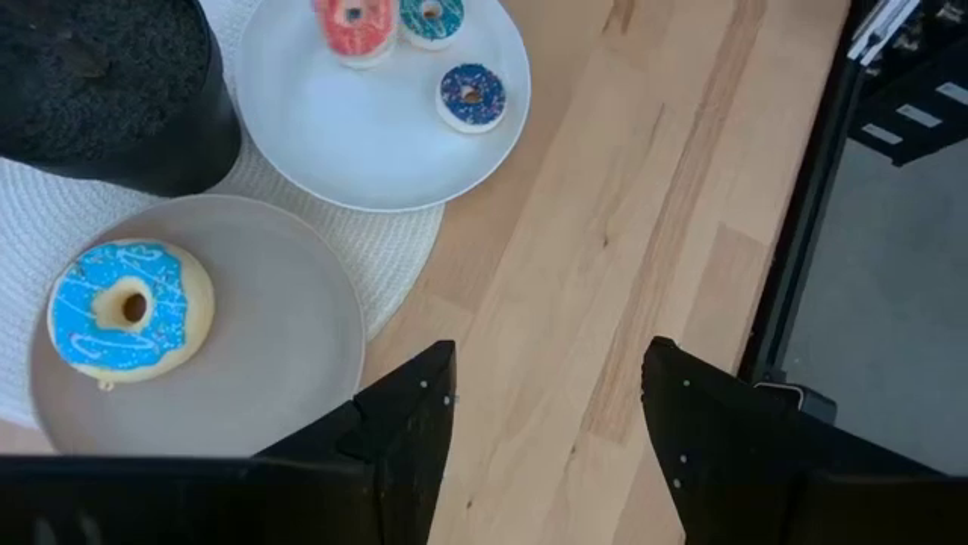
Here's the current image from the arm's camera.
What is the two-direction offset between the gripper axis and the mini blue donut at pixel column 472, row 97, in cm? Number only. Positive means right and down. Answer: -2.2, -5.7
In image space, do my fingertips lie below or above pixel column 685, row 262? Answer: Below.
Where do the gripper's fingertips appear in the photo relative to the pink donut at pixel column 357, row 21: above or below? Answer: Below.
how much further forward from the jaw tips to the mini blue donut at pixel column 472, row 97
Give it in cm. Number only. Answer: 26.8
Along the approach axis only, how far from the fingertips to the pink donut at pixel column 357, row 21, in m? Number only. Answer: 0.263
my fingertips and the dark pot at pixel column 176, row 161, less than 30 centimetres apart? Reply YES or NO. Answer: YES.
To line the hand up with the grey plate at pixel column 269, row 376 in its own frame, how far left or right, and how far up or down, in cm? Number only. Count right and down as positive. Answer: -14.8, 10.8
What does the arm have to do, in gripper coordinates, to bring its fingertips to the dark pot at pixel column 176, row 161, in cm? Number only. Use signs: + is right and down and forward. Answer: -18.5, -2.4, 17.9
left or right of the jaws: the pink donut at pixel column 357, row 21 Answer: left
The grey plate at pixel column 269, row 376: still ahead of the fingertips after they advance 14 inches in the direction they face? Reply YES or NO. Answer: NO.
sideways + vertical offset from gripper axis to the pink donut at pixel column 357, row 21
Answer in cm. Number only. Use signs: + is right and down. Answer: -9.7, -10.4
